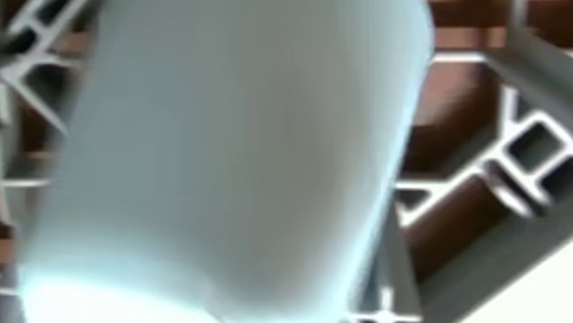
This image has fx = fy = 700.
Relative to the camera, pixel [556, 146] sits at a depth of 0.203 m.
Taking depth into account, pixel [559, 195] and pixel [473, 13] are 0.057 m apart.
In the comparison between pixel [552, 80] and pixel [473, 13], the closer to the camera is pixel [552, 80].
As far as I can tell, pixel [24, 172] is 0.207 m from the camera.
The estimated depth of pixel [1, 9] from the camera is 0.199 m.
